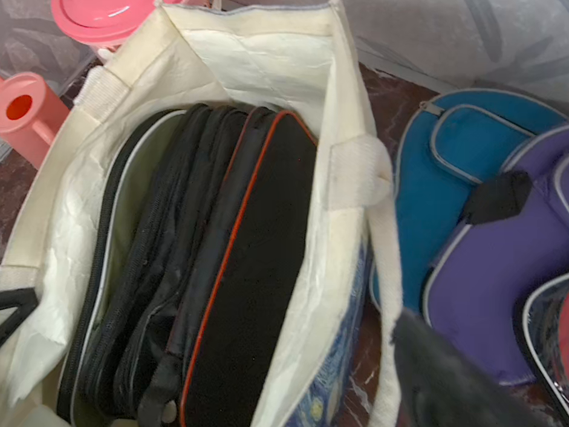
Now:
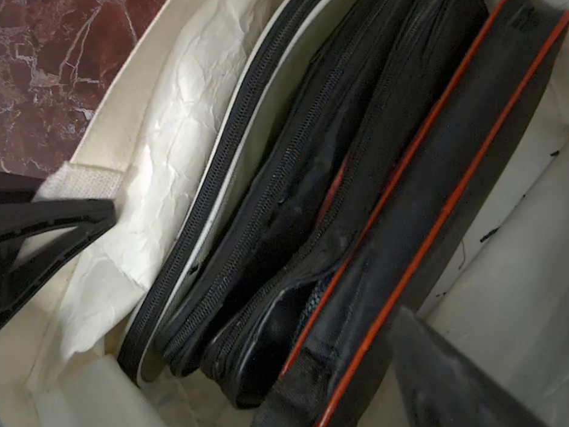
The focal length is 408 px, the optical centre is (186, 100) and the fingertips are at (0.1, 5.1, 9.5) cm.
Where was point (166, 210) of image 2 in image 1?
[69, 286]
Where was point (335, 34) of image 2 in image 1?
[163, 156]
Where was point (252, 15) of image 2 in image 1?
[108, 158]
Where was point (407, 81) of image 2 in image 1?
[203, 171]
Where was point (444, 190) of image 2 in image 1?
[229, 224]
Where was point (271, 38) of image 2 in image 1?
[115, 167]
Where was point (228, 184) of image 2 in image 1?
[107, 260]
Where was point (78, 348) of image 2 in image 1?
[20, 396]
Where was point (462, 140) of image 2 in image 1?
[235, 194]
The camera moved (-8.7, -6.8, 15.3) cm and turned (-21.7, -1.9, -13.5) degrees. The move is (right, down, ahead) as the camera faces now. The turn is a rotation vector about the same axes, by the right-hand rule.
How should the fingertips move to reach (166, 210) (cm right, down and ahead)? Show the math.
Same point in image 1: (69, 286)
Lens distortion: small, but non-square pixels can throw off triangulation
Estimated depth ≈ 21.0 cm
Right of the camera ≈ -1.0 cm
Down from the camera ≈ 5.3 cm
Offset = (right, down, depth) - fingertips = (-1.0, 5.3, 21.0) - (0.1, 5.1, 9.5) = (-1.1, 0.2, 11.5) cm
Between the fingers? no
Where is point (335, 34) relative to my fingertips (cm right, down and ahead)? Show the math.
Same point in image 1: (163, 156)
Lens distortion: small
With the camera's turn undone = (163, 156) rotated by (21.7, 1.9, 13.5) degrees = (182, -5)
Disparity in x = 182 - 335 = -153 px
Pixels from centre = 182 - 186 = -4 px
Depth = (focal length * move right - pixels from centre * move ahead) / disparity = (408 * (-8.7) - (-4) * 15.3) / (-153) = (-3549.6 - (-61.2)) / (-153) = -3488.4 / (-153) = 22.8 cm
Right of the camera ≈ 8.3 cm
Down from the camera ≈ -3.4 cm
Offset = (right, down, depth) - fingertips = (8.3, -3.4, 22.8) - (0.1, 5.1, 9.5) = (8.2, -8.5, 13.3) cm
Between the fingers? no
